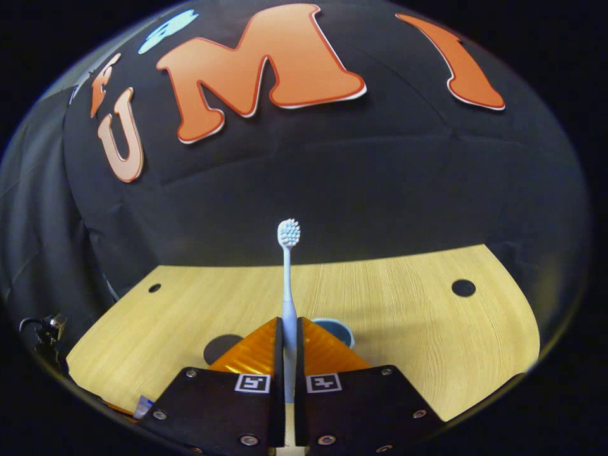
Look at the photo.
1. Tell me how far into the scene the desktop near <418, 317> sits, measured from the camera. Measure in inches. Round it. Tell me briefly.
About 10 in from the camera.
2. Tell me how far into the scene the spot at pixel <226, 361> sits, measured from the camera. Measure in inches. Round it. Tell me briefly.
About 3 in from the camera.
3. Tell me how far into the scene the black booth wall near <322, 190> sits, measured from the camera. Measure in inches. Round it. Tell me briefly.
About 14 in from the camera.
